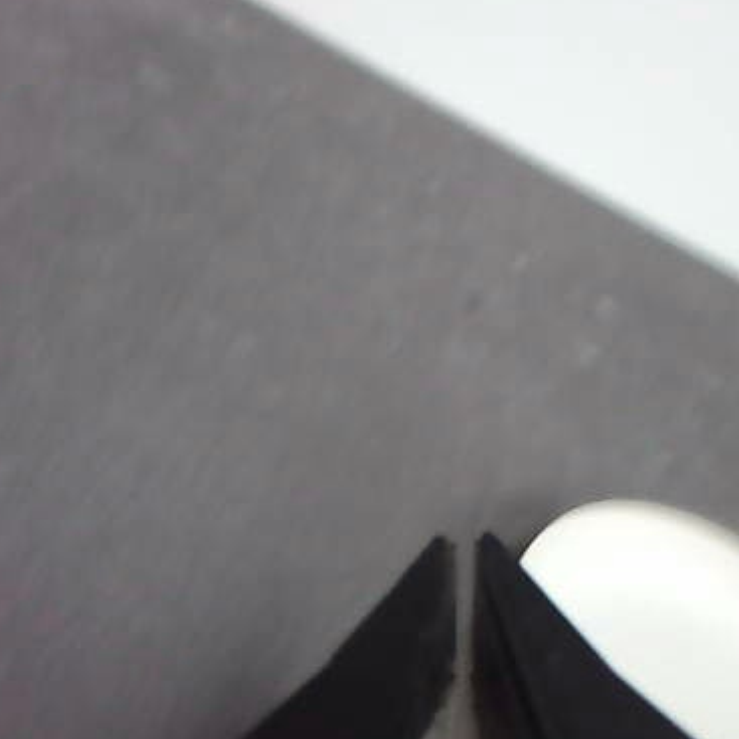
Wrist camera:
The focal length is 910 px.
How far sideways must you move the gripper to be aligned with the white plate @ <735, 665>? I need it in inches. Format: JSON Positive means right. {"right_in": 4.2}
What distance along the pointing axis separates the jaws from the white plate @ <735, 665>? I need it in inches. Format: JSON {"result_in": 7.6}
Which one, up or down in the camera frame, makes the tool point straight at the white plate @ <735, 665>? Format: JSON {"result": "down"}
